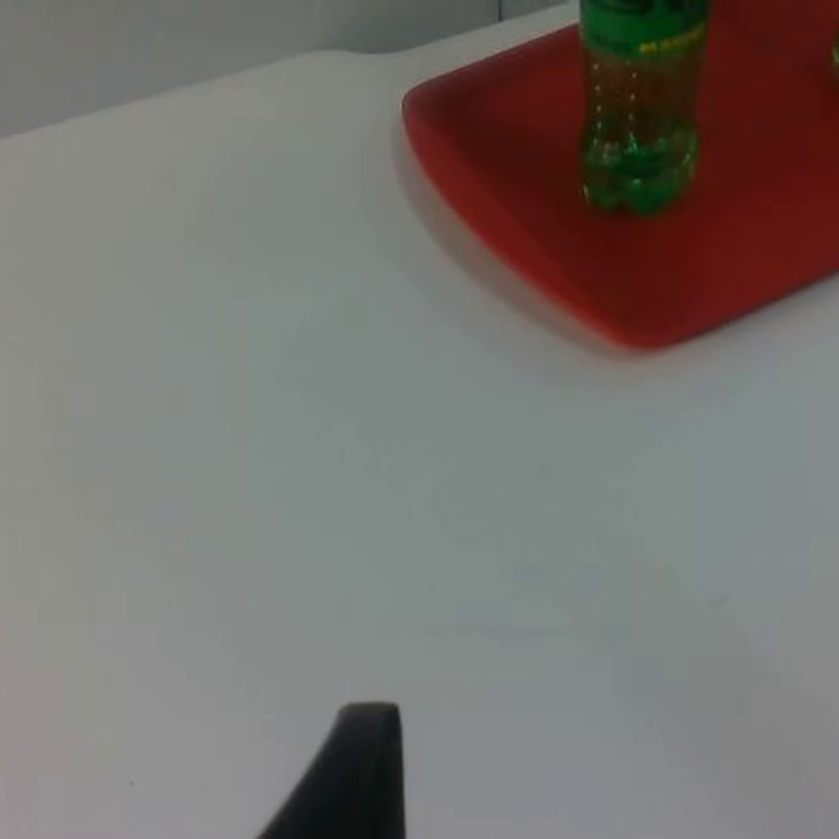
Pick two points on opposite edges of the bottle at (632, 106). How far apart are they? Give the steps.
Physical size ~ 5.2 cm
Opposite edges: (588, 106), (694, 106)
Apparent size = 694 - 588 = 106 px
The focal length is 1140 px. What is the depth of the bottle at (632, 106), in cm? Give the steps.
Distance from the camera = focal length * physical size / apparent size = 1140 * 5.2 / 106 = 55.9 cm
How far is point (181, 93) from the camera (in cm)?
72.8
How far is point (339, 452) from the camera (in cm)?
52.5
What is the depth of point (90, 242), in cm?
64.0
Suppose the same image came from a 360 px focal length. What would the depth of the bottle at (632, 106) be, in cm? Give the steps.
Distance from the camera = focal length * physical size / apparent size = 360 * 5.2 / 106 = 17.7 cm
